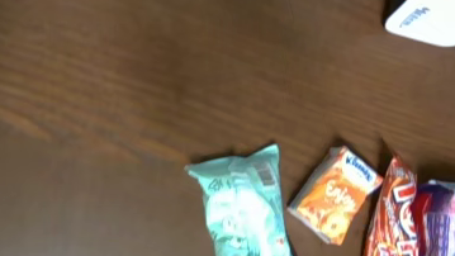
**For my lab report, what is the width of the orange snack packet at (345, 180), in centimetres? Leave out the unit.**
4.8

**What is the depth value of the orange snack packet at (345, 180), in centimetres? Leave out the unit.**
35.3

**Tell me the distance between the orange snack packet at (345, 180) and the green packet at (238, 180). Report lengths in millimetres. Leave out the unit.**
93

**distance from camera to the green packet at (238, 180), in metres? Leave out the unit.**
0.344

